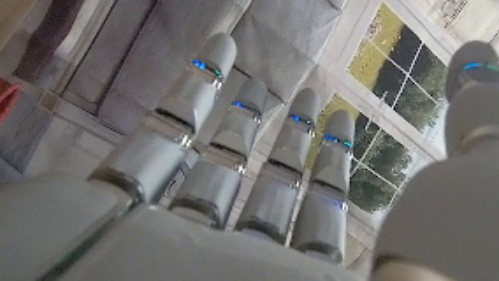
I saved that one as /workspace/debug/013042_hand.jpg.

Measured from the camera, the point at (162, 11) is 659 millimetres away.
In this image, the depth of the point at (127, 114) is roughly 691 millimetres.
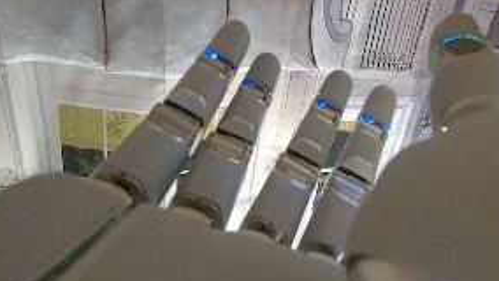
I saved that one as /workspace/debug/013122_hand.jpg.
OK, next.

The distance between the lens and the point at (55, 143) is 738 millimetres.
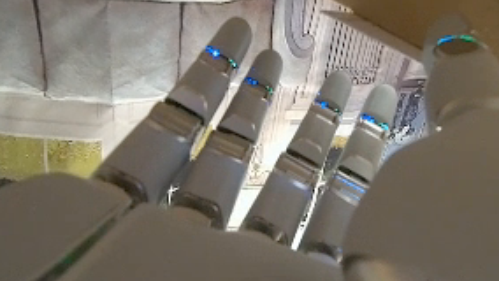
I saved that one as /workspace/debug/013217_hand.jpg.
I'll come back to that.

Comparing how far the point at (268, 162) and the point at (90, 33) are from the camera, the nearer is the point at (90, 33).
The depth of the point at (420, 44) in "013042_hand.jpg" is 747 millimetres.
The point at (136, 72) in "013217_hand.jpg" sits 633 millimetres from the camera.
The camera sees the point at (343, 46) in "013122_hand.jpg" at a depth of 764 millimetres.
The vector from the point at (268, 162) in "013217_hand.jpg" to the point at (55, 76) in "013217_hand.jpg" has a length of 414 millimetres.
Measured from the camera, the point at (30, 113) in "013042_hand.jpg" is 671 millimetres away.
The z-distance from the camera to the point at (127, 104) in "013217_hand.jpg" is 653 millimetres.
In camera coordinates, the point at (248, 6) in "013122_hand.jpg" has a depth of 670 millimetres.
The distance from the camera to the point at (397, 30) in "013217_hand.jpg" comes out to 161 millimetres.
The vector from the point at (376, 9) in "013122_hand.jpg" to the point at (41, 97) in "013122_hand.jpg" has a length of 603 millimetres.
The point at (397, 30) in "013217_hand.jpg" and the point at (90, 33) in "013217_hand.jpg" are 523 millimetres apart.
